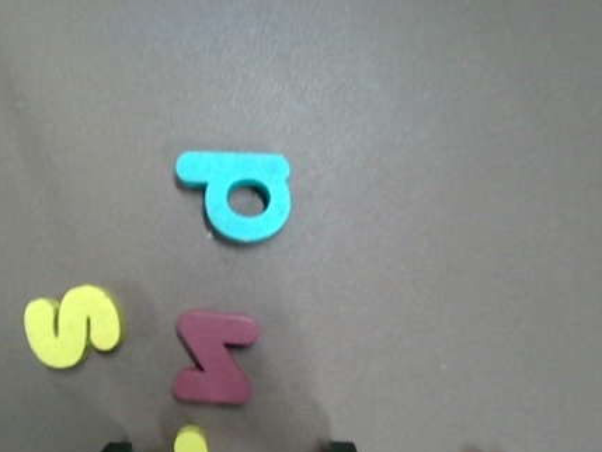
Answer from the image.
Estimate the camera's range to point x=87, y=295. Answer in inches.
5.6 in.
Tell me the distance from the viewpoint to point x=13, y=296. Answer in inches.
5.8 in.
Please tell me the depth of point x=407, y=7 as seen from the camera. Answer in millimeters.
174 mm.
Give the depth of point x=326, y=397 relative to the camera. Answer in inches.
6.2 in.
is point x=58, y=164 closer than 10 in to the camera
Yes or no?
Yes.
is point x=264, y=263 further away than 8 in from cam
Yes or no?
No.
